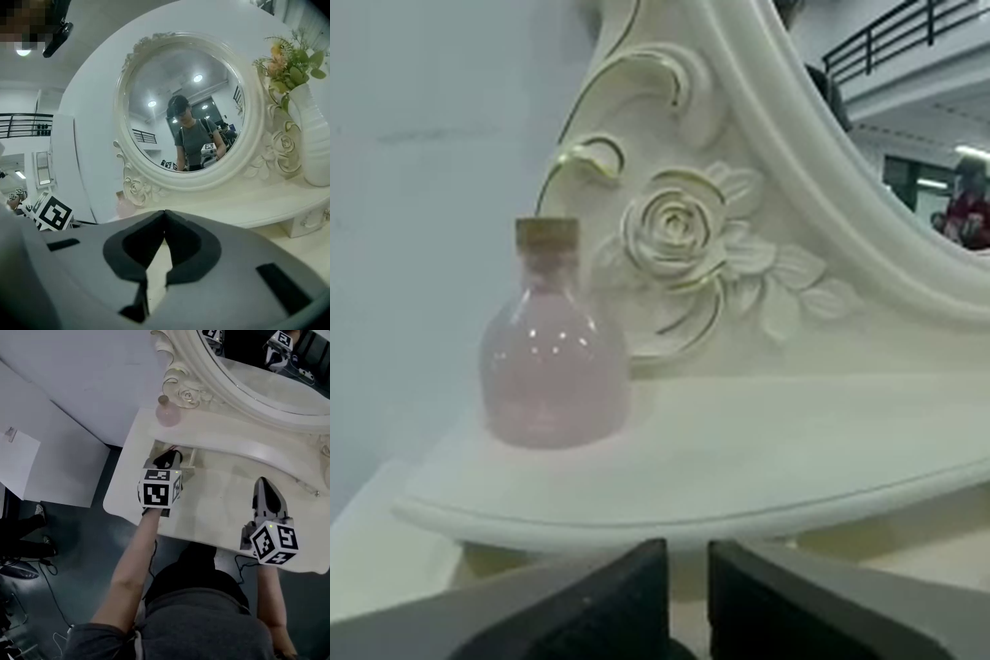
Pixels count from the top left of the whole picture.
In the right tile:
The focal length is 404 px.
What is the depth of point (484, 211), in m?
0.253
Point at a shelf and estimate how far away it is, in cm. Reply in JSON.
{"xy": [893, 451], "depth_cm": 19.0}
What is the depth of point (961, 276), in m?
0.255
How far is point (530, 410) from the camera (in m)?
0.179
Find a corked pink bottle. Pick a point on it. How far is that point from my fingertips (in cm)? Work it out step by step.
Where the fingertips would meet: at (711, 530), depth ≈ 11.0 cm
Corked pink bottle: at (555, 368), depth ≈ 17.9 cm
Ahead = object depth − fingertip depth = 17.9 − 11.0 = 6.9 cm
Right of the fingertips ≈ -6.6 cm
Down from the fingertips ≈ -4.3 cm
Total distance = √(ahead² + right² + down²) = √(6.9² + (-6.6)² + (-4.3)²) = 10.5 cm
